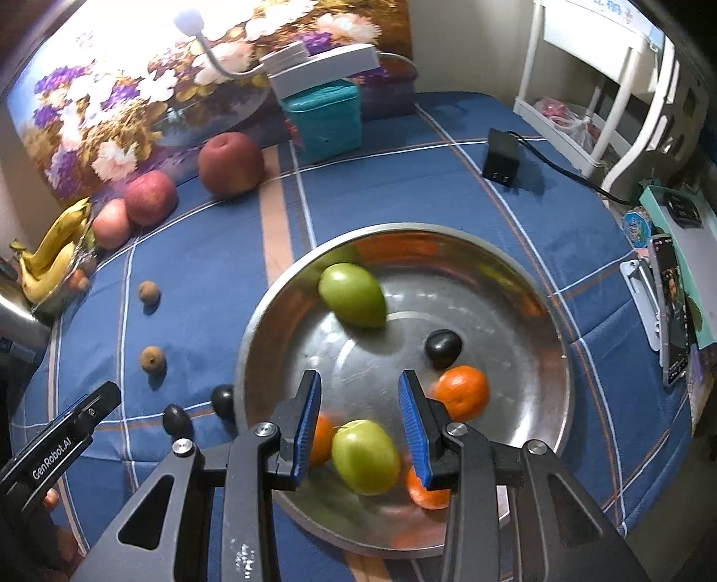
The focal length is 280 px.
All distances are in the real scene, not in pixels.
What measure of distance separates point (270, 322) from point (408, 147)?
263mm

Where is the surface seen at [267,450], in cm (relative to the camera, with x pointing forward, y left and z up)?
(6.9, 2.6, -4.1)

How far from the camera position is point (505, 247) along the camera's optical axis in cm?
22.8

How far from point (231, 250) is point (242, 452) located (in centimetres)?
22.9

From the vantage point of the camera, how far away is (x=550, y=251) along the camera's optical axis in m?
0.223

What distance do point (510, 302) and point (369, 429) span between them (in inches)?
5.60

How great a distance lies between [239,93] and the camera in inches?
9.60

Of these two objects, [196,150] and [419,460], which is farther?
[196,150]

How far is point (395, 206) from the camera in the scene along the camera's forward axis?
0.833ft

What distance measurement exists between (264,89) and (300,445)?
1.237 feet

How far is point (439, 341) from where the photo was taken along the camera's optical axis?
179mm

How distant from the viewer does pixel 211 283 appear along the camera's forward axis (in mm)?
237

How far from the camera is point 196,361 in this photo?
8.19 inches

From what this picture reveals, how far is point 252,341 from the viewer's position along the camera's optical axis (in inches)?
7.03

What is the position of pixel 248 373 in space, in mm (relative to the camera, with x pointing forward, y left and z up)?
(173, 74, -44)

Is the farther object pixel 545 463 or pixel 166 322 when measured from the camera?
pixel 166 322

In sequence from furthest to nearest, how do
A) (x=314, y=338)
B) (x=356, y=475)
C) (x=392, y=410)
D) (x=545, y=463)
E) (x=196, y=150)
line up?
(x=196, y=150)
(x=314, y=338)
(x=392, y=410)
(x=356, y=475)
(x=545, y=463)
